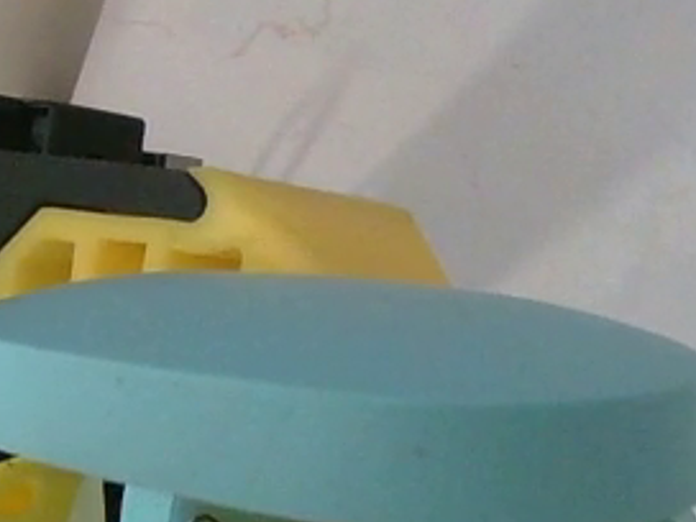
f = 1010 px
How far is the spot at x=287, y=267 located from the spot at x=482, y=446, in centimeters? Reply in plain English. distance from the spot at x=287, y=267 to the spot at x=482, y=446 is roughly 5.4 centimetres
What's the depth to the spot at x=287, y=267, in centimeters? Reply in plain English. Measured from the camera, the spot at x=287, y=267 is 11.2 centimetres away.
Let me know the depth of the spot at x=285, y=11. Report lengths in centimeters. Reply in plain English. Seen from the camera, the spot at x=285, y=11 lies at a depth of 53.2 centimetres.
